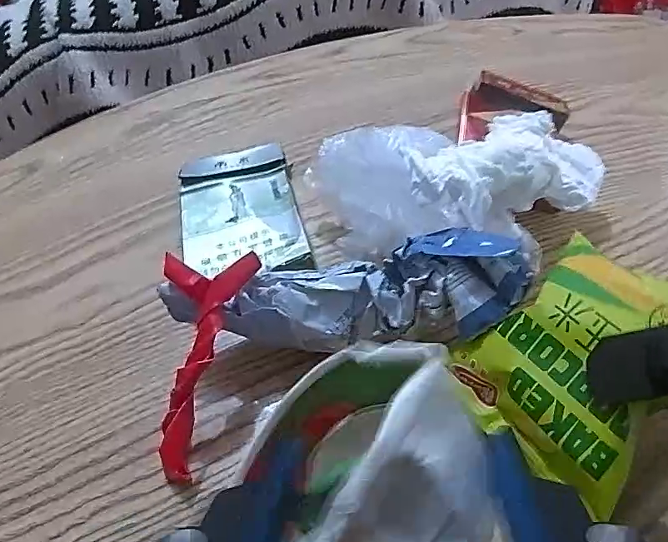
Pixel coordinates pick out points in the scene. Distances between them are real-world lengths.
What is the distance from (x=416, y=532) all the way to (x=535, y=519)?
0.026m

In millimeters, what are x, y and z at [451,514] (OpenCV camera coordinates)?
(24, 51, 96)

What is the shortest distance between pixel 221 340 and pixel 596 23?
1.693 feet

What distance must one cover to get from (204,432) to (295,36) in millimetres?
721

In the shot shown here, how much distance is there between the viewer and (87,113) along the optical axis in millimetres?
659

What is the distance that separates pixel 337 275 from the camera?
0.173 m

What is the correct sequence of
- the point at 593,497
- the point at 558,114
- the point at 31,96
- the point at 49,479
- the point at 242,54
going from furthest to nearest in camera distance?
the point at 242,54 > the point at 31,96 > the point at 558,114 > the point at 49,479 > the point at 593,497

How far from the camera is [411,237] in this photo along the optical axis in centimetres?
16.8

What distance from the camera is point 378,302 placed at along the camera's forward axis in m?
0.166

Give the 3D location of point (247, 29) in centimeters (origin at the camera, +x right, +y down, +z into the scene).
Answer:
(-13.8, -36.9, 71.5)

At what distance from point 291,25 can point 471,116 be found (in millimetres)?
586

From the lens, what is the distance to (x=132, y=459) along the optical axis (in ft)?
0.541

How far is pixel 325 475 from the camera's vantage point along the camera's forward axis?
0.339ft

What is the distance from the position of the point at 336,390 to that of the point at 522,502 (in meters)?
0.047

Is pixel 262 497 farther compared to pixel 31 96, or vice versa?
pixel 31 96

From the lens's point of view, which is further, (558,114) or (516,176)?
(558,114)

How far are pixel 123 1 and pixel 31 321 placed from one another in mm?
617

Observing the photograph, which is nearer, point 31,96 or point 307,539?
point 307,539

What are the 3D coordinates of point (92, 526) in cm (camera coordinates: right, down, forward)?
(-8.7, 8.5, 14.7)

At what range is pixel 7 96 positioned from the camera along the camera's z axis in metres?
0.603

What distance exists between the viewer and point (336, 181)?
0.622ft

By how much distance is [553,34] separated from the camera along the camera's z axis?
42.6cm

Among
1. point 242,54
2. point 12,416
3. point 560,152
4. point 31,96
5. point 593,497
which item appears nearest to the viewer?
point 593,497
